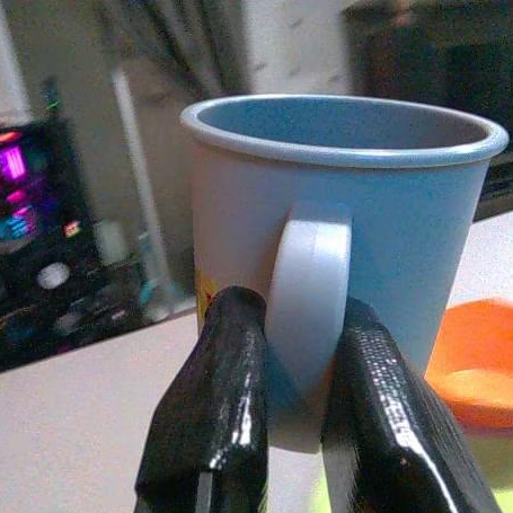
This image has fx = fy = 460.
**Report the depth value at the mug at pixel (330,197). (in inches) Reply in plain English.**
Seen from the camera, the mug at pixel (330,197) lies at a depth of 3.5 in.

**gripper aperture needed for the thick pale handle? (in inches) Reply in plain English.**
Width-wise, the thick pale handle comes in at 0.5 in.

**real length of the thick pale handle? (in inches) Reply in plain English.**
Lengthwise, the thick pale handle comes in at around 1.8 in.

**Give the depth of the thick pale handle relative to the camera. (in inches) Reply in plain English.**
The photo places the thick pale handle at a depth of 3.0 in.

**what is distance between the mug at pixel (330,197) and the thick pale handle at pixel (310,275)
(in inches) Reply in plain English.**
distance from the mug at pixel (330,197) to the thick pale handle at pixel (310,275) is roughly 0.9 in

